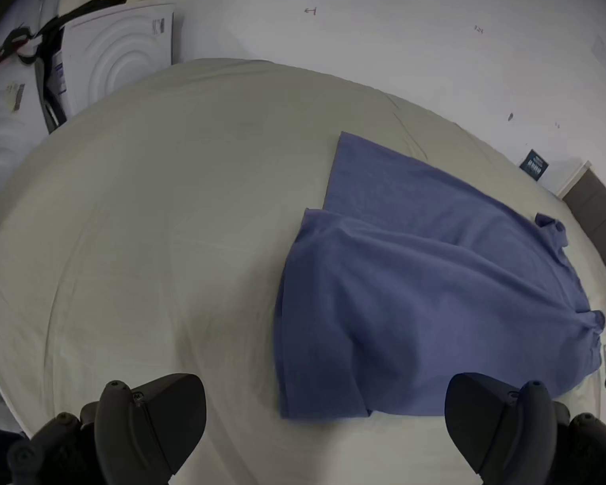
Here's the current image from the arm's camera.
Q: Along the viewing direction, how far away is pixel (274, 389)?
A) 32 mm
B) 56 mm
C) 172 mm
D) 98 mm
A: D)
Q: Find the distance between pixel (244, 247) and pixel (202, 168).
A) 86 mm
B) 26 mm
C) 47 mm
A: A)
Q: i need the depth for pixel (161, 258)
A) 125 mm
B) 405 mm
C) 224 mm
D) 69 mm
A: A)
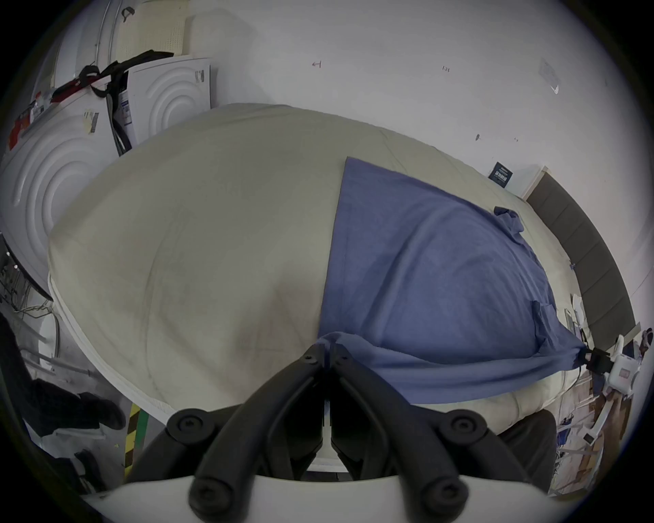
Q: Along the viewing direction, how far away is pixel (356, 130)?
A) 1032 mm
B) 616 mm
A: B)
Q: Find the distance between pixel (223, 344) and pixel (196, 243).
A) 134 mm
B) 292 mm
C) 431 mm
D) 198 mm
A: A)
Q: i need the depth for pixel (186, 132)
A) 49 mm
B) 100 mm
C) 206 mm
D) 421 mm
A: D)
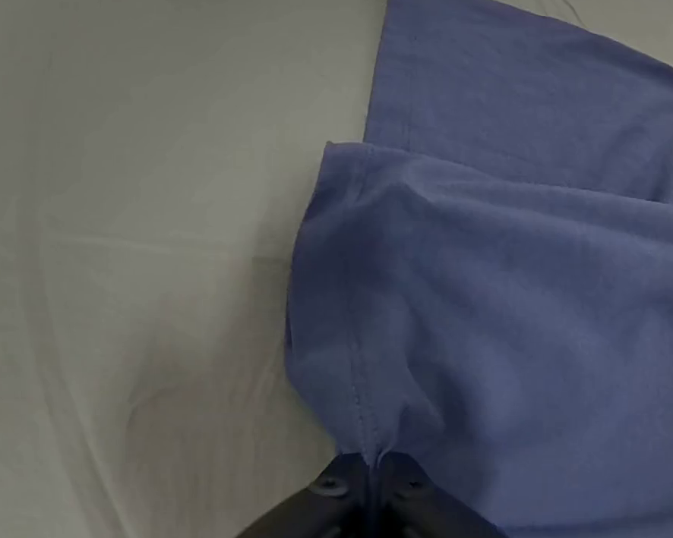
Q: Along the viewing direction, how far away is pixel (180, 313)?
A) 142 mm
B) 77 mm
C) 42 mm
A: A)
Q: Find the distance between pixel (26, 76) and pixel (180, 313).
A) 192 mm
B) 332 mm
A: A)
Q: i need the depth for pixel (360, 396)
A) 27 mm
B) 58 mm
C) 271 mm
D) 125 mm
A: D)
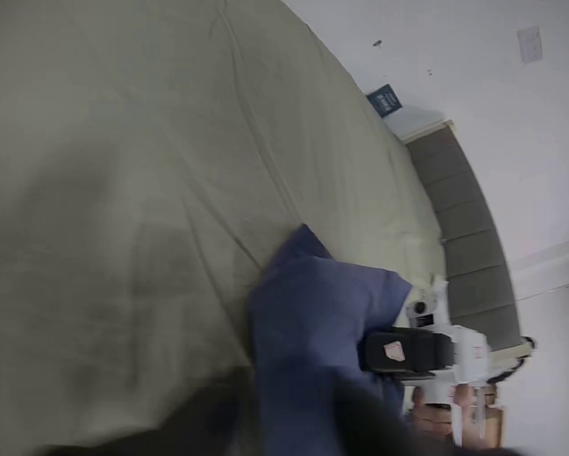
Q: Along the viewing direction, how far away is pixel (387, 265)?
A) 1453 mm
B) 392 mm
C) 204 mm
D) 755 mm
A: B)
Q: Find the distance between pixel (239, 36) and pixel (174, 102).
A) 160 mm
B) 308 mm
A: A)
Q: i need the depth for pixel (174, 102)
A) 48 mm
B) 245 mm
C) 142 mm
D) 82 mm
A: C)
